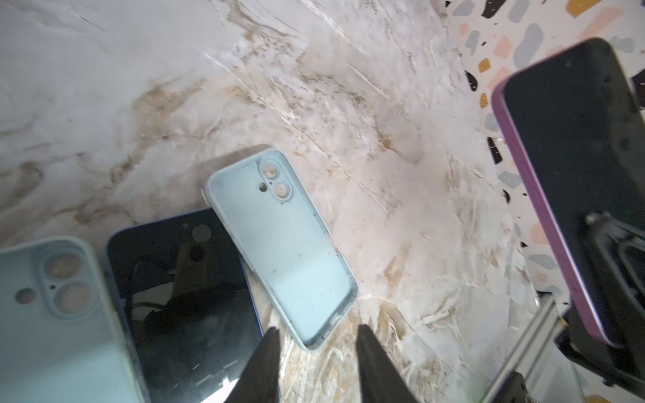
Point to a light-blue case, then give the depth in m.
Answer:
[279,244], 0.191 m

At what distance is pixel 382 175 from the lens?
0.881ft

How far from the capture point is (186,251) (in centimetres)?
15.2

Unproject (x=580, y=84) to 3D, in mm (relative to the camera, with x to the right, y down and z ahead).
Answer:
(138, -63, 119)

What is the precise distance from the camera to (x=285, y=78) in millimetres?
224

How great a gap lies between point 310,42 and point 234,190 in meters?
0.183

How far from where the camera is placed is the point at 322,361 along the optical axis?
19.5 centimetres

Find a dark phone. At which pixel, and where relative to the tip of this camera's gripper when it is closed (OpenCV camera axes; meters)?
(188, 296), offset (-0.085, 0.001, 0.055)

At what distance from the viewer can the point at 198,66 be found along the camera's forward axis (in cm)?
18.4

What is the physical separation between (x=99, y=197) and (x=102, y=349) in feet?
0.274

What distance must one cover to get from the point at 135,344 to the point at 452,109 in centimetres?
47.3

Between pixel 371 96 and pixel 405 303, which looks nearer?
pixel 405 303

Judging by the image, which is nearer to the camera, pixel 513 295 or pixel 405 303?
pixel 405 303

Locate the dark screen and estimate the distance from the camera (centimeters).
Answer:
(575, 157), 11.8 centimeters

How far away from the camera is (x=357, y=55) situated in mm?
283

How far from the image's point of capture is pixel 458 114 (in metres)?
0.384

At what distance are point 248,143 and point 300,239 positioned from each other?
0.090m

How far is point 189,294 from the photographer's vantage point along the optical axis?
149 millimetres

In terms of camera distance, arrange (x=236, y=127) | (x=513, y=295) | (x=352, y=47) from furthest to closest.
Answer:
(x=513, y=295) > (x=352, y=47) > (x=236, y=127)

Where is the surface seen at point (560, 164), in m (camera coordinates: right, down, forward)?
(0.126, -0.024, 0.117)
